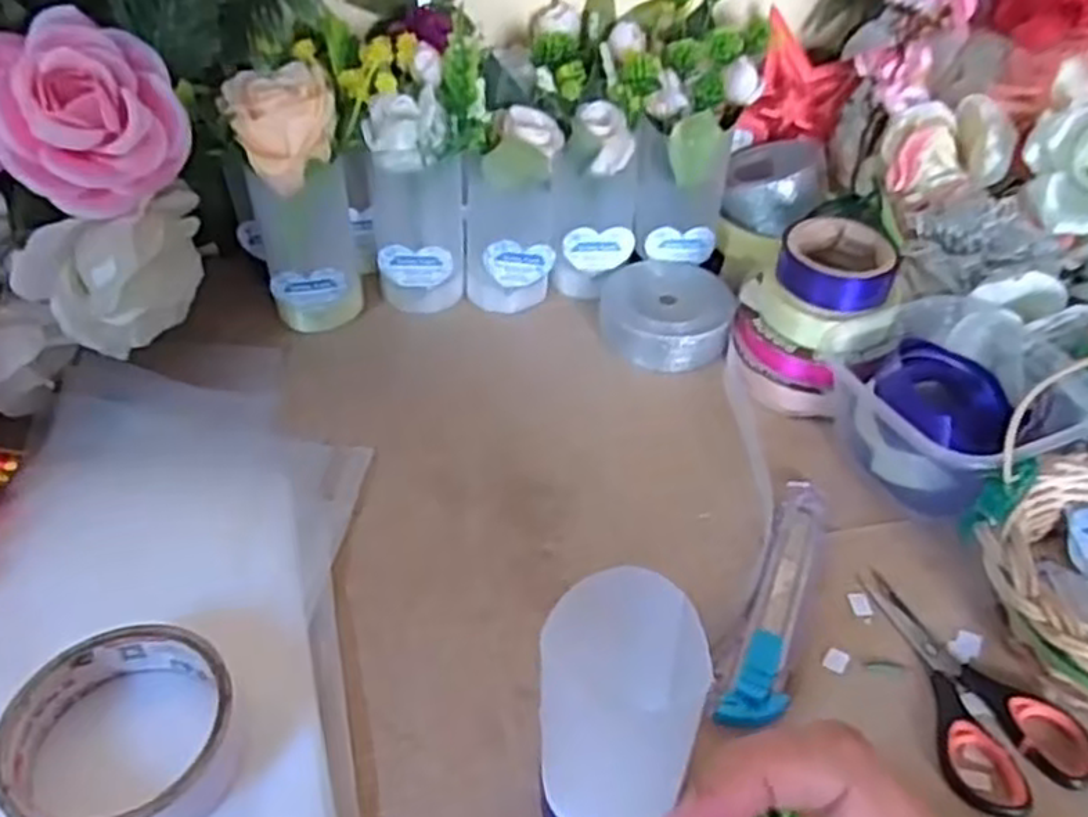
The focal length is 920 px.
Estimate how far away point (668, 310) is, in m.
0.558
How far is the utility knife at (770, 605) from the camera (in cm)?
42.5
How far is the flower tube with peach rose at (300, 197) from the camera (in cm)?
53.3
